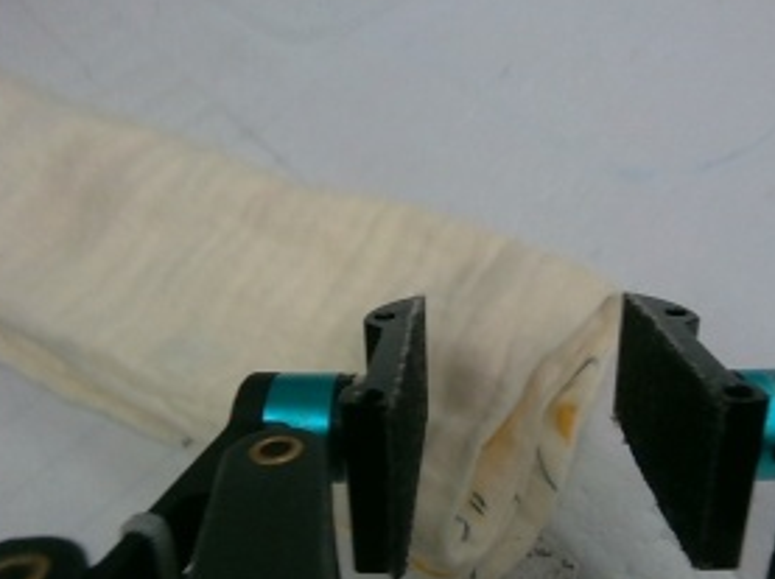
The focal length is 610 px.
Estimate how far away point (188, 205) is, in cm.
14.9
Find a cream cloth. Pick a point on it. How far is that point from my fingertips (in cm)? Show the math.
Where the fingertips would meet: at (508, 359), depth ≈ 11.2 cm
Cream cloth: at (141, 269), depth ≈ 14.3 cm
Forward = object depth - fingertip depth = 14.3 - 11.2 = 3.1 cm
Right of the fingertips ≈ -8.4 cm
Down from the fingertips ≈ -1.9 cm
Straight-line distance = sqrt(forward^2 + right^2 + down^2) = sqrt(3.1^2 + (-8.4)^2 + (-1.9)^2) = 9.2 cm
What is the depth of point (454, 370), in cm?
10.3
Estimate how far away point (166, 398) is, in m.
0.115
